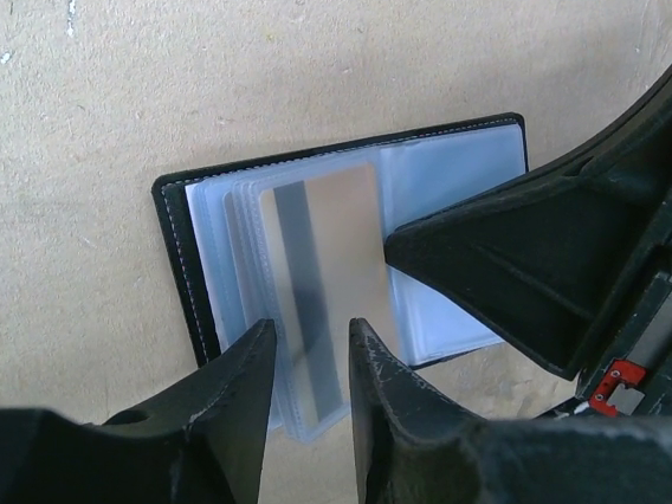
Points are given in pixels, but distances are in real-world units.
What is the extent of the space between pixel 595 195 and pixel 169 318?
5.66 inches

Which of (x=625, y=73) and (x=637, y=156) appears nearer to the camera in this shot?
(x=637, y=156)

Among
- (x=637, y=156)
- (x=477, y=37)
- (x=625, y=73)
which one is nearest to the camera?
(x=637, y=156)

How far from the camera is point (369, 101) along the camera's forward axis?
7.09 inches

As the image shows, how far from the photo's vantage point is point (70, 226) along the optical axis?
14.9 cm

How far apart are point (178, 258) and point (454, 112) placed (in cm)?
12.7

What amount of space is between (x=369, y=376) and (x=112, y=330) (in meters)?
0.107

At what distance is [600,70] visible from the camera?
8.75 inches

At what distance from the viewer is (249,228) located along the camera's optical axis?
147mm

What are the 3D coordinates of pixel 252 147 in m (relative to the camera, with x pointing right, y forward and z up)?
(-0.030, 0.166, 0.038)

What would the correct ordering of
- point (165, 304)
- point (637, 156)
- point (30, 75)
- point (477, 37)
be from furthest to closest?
point (477, 37) > point (165, 304) > point (30, 75) > point (637, 156)

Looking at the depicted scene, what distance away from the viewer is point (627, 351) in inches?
4.79

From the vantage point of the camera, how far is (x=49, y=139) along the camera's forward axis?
142mm

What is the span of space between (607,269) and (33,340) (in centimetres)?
18.1

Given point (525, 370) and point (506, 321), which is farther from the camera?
point (525, 370)

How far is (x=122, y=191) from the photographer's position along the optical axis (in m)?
0.153

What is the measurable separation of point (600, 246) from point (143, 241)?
145mm

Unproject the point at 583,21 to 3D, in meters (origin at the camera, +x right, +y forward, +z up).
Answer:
(0.116, 0.213, 0.108)

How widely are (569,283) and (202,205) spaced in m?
0.117

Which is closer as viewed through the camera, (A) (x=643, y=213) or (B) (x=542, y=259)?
(A) (x=643, y=213)

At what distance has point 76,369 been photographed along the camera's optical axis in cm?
15.7

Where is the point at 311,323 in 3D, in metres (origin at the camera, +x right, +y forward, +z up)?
(-0.009, 0.163, -0.025)

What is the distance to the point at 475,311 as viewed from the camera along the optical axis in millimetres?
162
